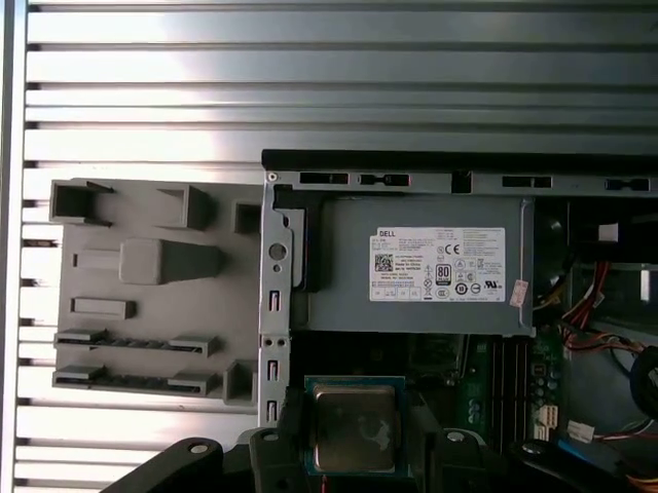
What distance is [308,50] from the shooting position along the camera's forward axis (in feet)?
1.304

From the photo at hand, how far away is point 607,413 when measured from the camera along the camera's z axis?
37.7 cm

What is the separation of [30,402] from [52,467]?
7.0 cm

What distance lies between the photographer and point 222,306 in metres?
0.391

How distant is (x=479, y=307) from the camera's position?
232mm

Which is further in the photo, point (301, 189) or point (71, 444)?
point (71, 444)

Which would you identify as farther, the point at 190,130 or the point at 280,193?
the point at 190,130

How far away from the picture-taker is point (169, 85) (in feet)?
1.322

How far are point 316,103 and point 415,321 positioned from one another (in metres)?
0.255

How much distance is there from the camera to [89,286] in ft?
1.292

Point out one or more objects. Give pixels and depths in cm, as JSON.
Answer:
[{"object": "cpu", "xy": [356, 428], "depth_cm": 14.9}]

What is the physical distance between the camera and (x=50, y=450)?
0.405 metres

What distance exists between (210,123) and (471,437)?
37.5 centimetres

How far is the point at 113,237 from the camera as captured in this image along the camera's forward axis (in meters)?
0.395

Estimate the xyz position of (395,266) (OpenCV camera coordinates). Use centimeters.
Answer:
(3.8, 0.8, 23.4)

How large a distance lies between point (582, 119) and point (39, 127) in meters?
0.539

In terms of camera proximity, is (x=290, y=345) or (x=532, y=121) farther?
(x=532, y=121)

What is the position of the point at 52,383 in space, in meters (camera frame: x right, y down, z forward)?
(-0.255, 0.122, 0.371)
